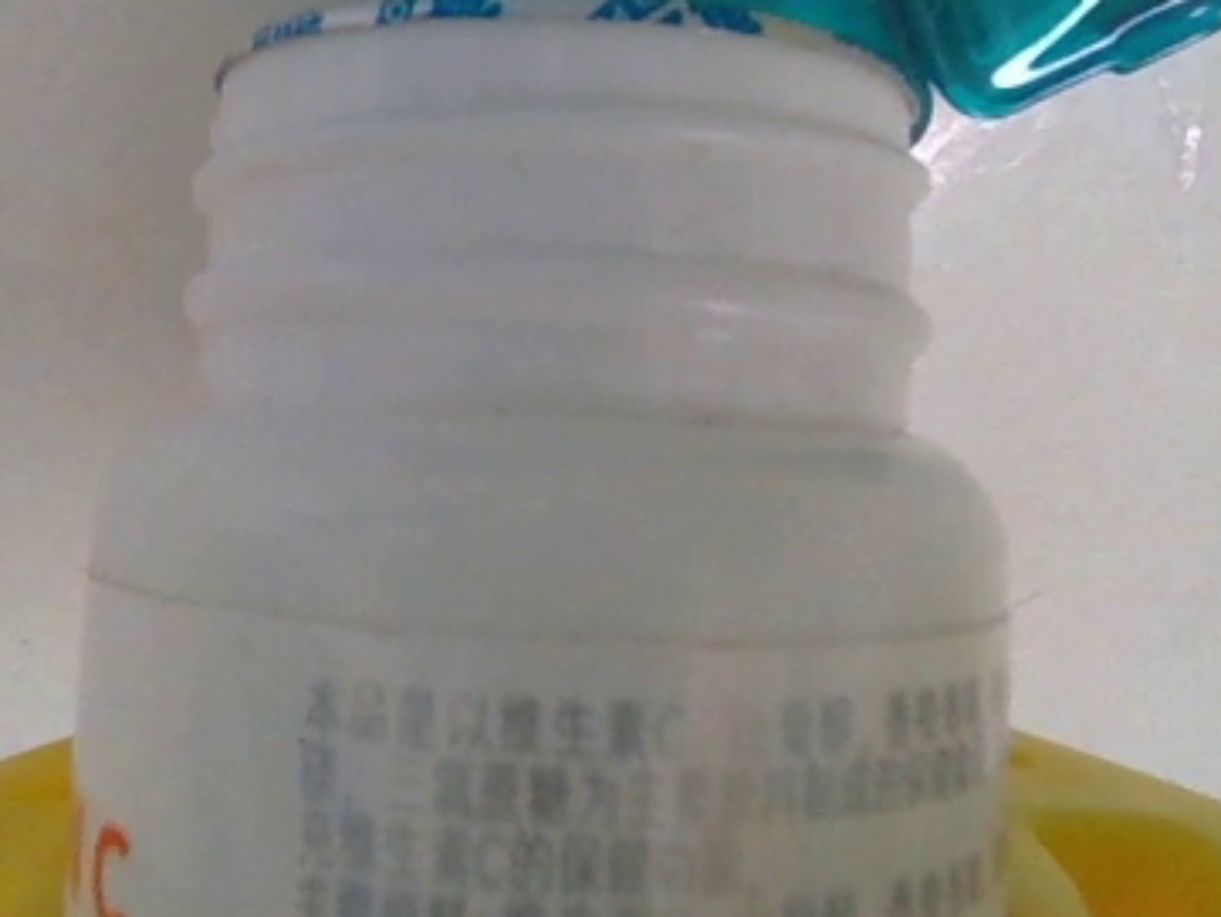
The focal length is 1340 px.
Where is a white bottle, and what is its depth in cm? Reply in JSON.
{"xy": [542, 732], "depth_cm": 5.3}
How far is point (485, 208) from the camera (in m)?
0.06
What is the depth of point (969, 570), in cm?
6.3
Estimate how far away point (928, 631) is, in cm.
6.0
